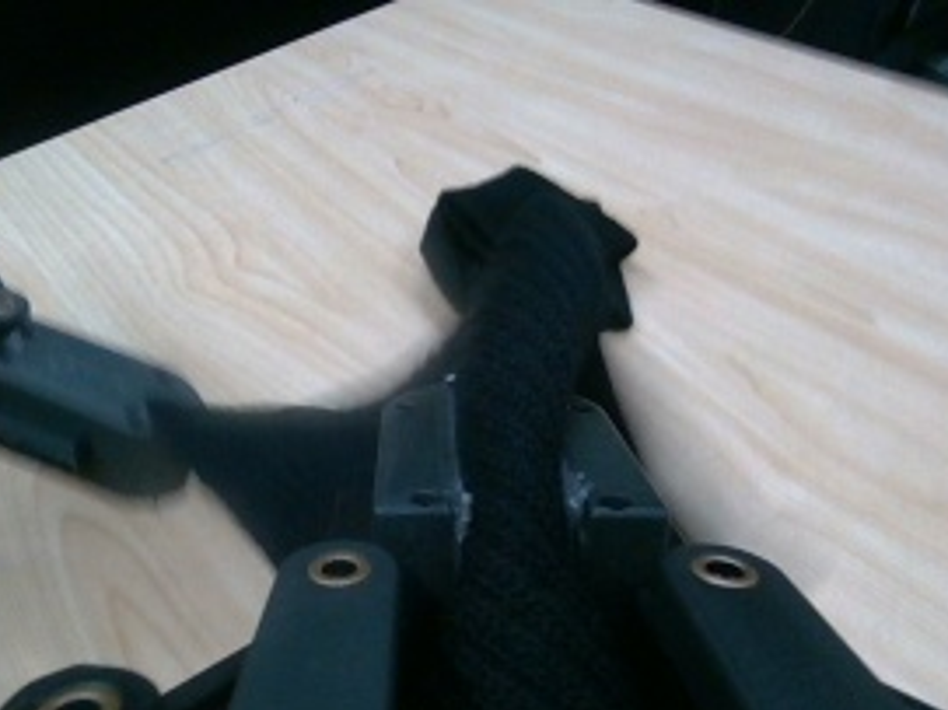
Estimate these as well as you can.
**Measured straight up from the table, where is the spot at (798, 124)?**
The spot at (798, 124) is 0.0 cm above the table.

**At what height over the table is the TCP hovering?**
The fingertips are 12.2 cm off the table.

